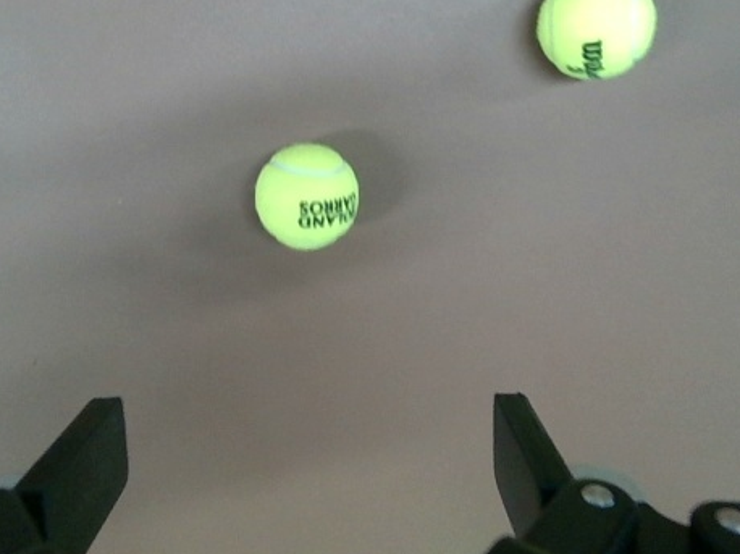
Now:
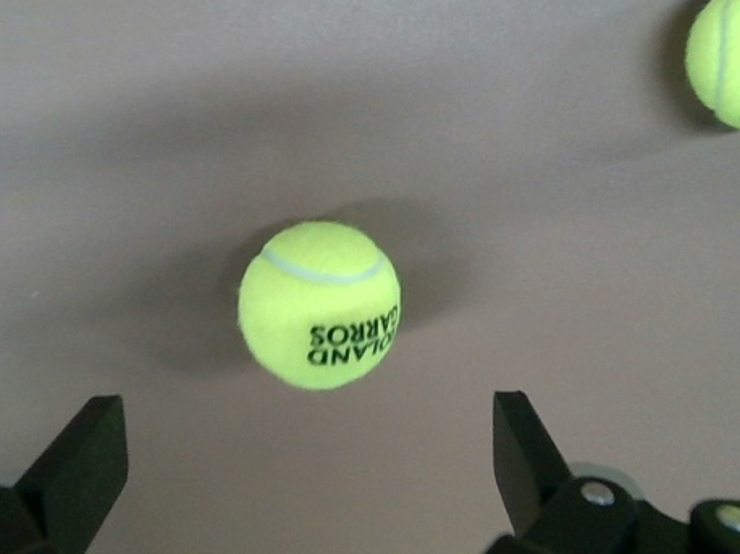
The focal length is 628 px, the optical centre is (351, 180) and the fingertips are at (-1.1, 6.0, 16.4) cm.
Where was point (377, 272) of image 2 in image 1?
[341, 171]
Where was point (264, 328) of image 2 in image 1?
[270, 206]
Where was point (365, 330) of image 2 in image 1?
[333, 205]
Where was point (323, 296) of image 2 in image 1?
[307, 184]
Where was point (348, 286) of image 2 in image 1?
[322, 179]
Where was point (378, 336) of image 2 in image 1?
[342, 210]
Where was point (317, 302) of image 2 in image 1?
[303, 188]
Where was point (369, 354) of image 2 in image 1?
[337, 222]
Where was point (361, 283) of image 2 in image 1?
[330, 177]
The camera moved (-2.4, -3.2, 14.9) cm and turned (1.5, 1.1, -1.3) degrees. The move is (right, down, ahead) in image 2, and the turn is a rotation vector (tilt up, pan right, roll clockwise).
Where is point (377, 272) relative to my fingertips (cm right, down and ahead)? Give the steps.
Same point in image 1: (341, 171)
Lens distortion: small
With the camera's turn undone = (341, 171) rotated by (-1.5, -1.1, 1.3) degrees = (329, 187)
Disparity in y = 187 - 272 = -85 px
Pixels from centre = 187 - 180 = 7 px
Depth = (focal length × move down - pixels from centre × move ahead) / disparity = (628 × (-3.2) - 7 × 14.9) / (-85) = (-2009.6 - 104.3) / (-85) = -2113.9 / (-85) = 24.9 cm
Right of the camera = (x - centre x) × depth / focal length = (377 - 351) × 24.9 / 628 = 1.0 cm
Down from the camera = (y - centre y) × depth / focal length = (272 - 180) × 24.9 / 628 = 3.6 cm
Offset = (right, down, depth) - fingertips = (1.0, 3.6, 24.9) - (-1.1, 6.0, 16.4) = (2.1, -2.4, 8.5) cm
Between the fingers? no
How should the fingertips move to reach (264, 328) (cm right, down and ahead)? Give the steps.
Same point in image 1: (270, 206)
Lens distortion: small
With the camera's turn undone = (270, 206) rotated by (-1.5, -1.1, 1.3) degrees = (257, 221)
Disparity in y = 221 - 328 = -107 px
Pixels from centre = 221 - 180 = 41 px
Depth = (focal length × move down - pixels from centre × move ahead) / disparity = (628 × (-3.2) - 41 × 14.9) / (-107) = (-2009.6 - 610.9) / (-107) = -2620.5 / (-107) = 24.5 cm
Right of the camera = (x - centre x) × depth / focal length = (264 - 351) × 24.5 / 628 = -3.4 cm
Down from the camera = (y - centre y) × depth / focal length = (328 - 180) × 24.5 / 628 = 5.8 cm
Offset = (right, down, depth) - fingertips = (-3.4, 5.8, 24.5) - (-1.1, 6.0, 16.4) = (-2.3, -0.2, 8.1) cm
Between the fingers? no
